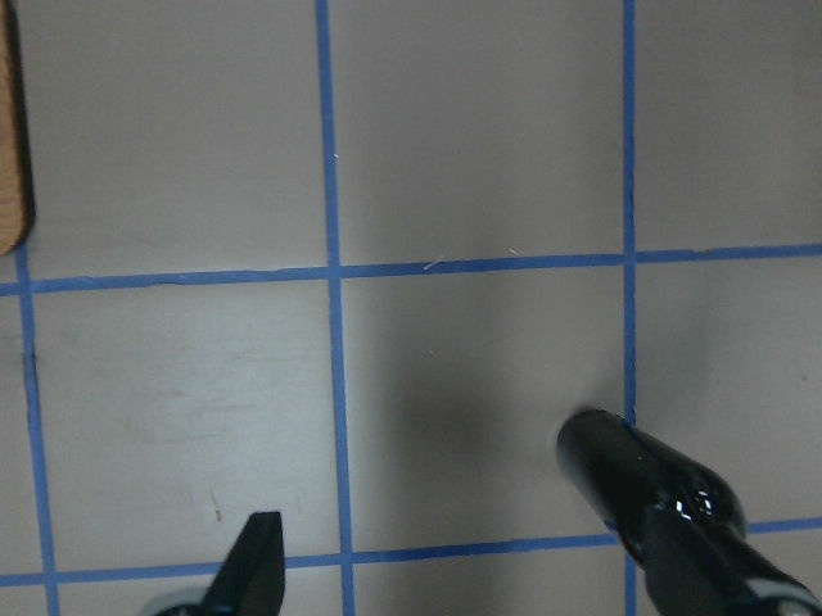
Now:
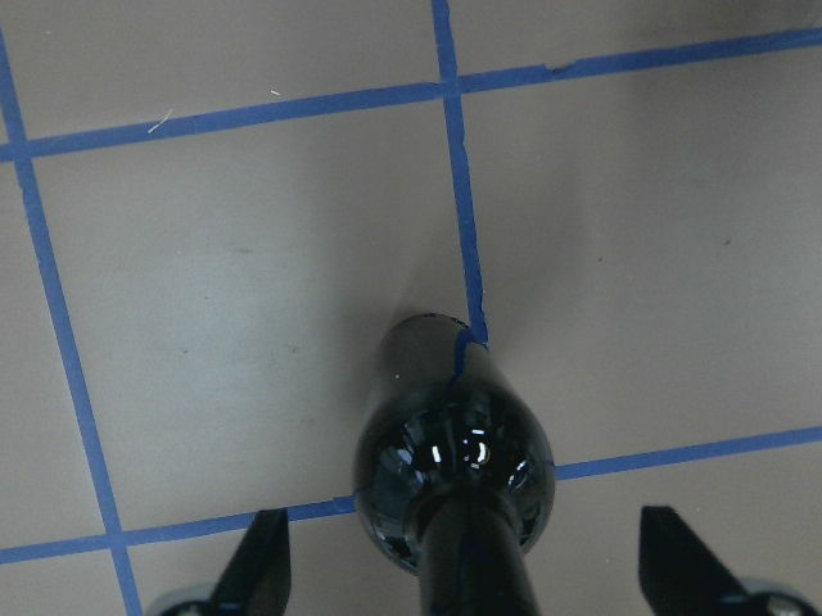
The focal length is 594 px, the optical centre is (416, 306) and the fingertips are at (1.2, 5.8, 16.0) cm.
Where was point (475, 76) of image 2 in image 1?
[646, 252]
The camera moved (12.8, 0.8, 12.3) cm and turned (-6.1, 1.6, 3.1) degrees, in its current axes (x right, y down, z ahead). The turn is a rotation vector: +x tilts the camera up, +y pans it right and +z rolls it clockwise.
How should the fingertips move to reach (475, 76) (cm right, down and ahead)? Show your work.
Match in image 1: (646, 252)
Lens distortion: small
Without the rotation = (646, 252) rotated by (6.1, -1.6, -3.1) degrees = (626, 176)
Parallax in x = 626 - 475 = 151 px
Pixels from centre = 626 - 416 = 210 px
Depth = (focal length * move right - pixels from centre * move ahead) / parallax = (594 * 12.8 - 210 * 12.3) / 151 = (7603.2 - 2583) / 151 = 5020.2 / 151 = 33.2 cm
Right of the camera = (x - centre x) * depth / focal length = (475 - 416) * 33.2 / 594 = 3.3 cm
Down from the camera = (y - centre y) * depth / focal length = (76 - 306) * 33.2 / 594 = -12.9 cm
From the fingertips = (right, down, depth) - fingertips = (3.3, -12.9, 33.2) - (1.2, 5.8, 16.0) = (2.1, -18.7, 17.2) cm
Between the fingers? no
